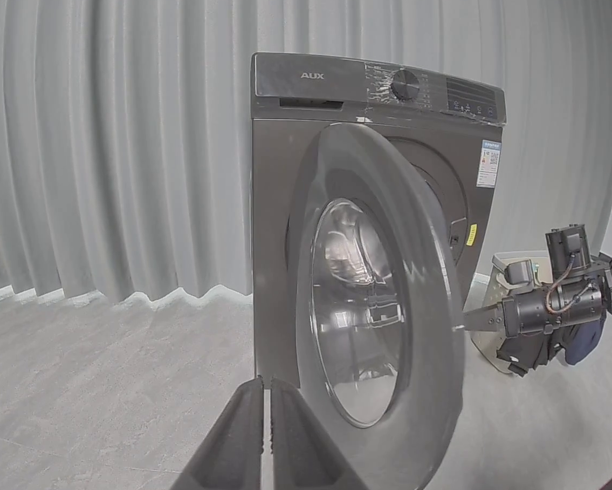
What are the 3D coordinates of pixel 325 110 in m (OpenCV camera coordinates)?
(0.043, -0.253, 0.501)

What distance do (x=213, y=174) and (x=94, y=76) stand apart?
0.598m

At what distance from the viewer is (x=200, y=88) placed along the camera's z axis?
905mm

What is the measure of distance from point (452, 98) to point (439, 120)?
0.197 feet

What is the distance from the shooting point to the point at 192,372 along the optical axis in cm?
79.7

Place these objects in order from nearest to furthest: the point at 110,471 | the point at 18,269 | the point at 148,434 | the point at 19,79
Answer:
the point at 110,471
the point at 148,434
the point at 19,79
the point at 18,269

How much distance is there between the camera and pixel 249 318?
109.8 cm

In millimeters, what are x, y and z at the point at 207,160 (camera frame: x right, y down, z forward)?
(-372, -328, 1005)

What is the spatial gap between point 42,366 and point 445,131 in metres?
1.358

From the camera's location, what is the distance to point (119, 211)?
0.981 meters

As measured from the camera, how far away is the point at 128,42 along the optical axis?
721 millimetres

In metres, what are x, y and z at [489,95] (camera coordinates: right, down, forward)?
(0.439, -0.337, 0.555)

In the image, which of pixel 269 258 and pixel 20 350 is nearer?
pixel 269 258

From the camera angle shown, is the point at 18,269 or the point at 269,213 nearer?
the point at 269,213

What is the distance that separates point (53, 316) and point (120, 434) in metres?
0.719

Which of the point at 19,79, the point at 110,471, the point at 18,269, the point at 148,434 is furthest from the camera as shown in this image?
the point at 18,269

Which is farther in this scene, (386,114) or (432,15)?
(432,15)

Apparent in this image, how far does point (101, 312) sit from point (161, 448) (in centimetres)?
71.2

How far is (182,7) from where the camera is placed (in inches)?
28.52

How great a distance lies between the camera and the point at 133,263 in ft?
3.465

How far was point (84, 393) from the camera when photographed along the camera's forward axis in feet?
2.023

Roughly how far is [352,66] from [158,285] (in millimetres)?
1088

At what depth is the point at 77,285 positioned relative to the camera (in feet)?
3.296
